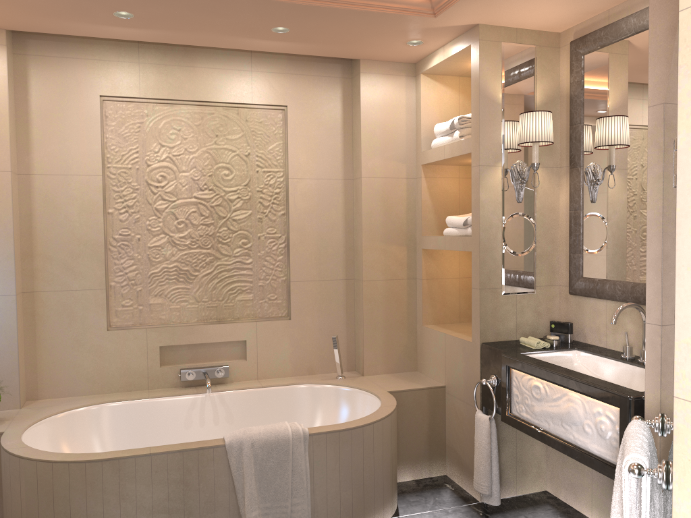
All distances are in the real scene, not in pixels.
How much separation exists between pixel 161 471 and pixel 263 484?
0.43 metres

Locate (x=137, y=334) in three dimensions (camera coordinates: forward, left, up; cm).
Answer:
(345, 120, -44)

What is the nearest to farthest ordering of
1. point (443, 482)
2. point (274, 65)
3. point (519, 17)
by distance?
point (519, 17) < point (443, 482) < point (274, 65)

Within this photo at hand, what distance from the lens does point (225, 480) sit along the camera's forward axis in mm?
2587

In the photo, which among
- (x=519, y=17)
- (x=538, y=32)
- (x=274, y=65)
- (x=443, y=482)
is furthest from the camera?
(x=274, y=65)

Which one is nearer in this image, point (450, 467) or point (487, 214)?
point (487, 214)

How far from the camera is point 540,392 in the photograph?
263 cm

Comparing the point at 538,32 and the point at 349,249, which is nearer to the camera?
the point at 538,32

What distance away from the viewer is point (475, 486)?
2988mm

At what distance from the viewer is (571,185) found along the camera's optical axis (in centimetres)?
310

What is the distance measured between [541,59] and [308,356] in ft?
7.20

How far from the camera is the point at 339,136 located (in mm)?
3792

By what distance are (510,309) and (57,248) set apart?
8.18 ft

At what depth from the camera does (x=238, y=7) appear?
2796 mm

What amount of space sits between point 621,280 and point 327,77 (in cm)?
210

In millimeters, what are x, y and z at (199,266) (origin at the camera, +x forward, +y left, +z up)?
(3579, 874, -42)

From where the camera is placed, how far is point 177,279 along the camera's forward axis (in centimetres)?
354

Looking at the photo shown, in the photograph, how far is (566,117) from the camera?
3.18 meters

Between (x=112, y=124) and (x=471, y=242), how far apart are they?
211 cm

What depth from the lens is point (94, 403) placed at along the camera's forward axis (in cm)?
323

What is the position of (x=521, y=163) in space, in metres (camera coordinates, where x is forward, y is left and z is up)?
(3.14, -0.92, 0.50)

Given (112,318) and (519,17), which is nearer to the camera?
(519,17)

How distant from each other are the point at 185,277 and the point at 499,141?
194 cm
